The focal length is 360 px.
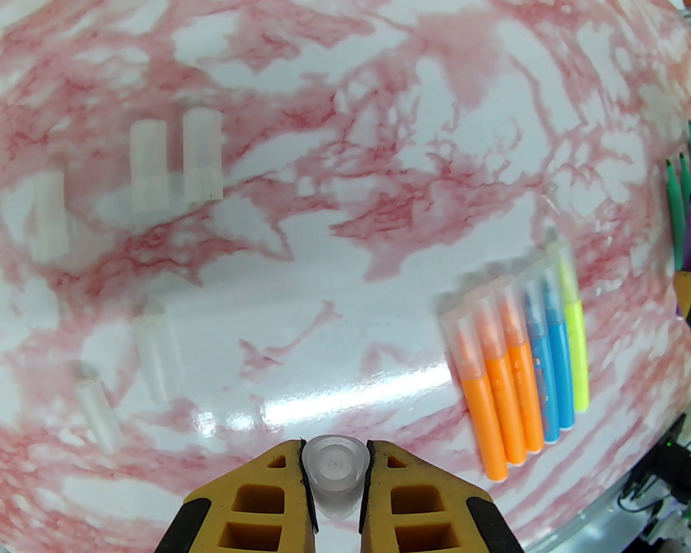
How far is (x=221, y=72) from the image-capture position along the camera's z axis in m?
0.129

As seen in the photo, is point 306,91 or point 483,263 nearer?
point 306,91

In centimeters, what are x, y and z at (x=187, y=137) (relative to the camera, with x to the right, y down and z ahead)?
(-5.9, -5.5, 12.8)

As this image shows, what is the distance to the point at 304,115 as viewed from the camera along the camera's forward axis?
14.0cm

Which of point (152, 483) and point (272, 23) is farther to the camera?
point (152, 483)

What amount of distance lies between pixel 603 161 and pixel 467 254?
13.7cm

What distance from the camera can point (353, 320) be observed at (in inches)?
6.35

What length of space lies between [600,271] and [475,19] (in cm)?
17.9

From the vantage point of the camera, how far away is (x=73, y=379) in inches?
5.27

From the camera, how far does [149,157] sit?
127 millimetres

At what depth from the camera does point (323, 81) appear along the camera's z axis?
0.457 feet

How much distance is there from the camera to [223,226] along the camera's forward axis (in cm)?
14.1

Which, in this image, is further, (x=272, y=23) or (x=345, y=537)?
(x=345, y=537)

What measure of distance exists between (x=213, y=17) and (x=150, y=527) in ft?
0.899

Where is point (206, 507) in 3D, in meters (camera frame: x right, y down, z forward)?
(-0.026, 0.045, 0.057)

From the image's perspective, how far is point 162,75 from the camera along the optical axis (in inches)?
4.81

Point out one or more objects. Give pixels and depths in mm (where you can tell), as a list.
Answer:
- clear cap (336, 476)
- table (345, 215): 152 mm

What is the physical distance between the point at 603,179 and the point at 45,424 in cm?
37.1
